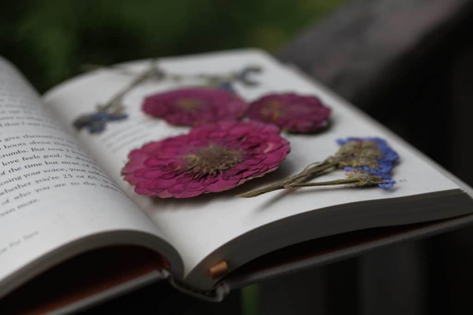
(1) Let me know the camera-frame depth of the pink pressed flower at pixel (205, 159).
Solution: I'd say 31.7cm.
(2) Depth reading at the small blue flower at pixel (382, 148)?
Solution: 33.0cm or so.
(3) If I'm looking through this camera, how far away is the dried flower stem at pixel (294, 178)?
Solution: The depth is 30.4cm.
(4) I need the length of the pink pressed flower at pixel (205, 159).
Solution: Maybe 6.4cm.
